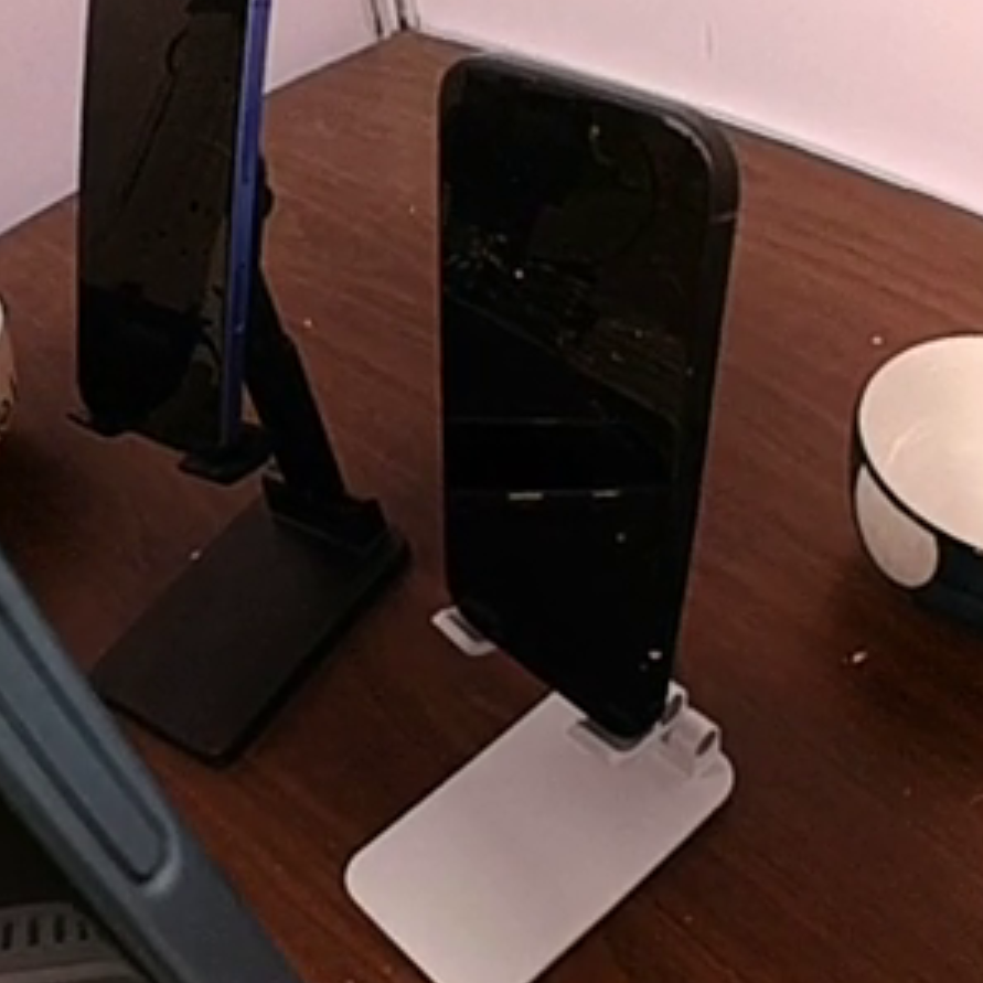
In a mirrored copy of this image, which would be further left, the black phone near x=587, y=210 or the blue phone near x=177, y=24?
the black phone
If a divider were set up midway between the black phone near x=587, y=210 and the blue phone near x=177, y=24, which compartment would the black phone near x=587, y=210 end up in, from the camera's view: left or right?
right
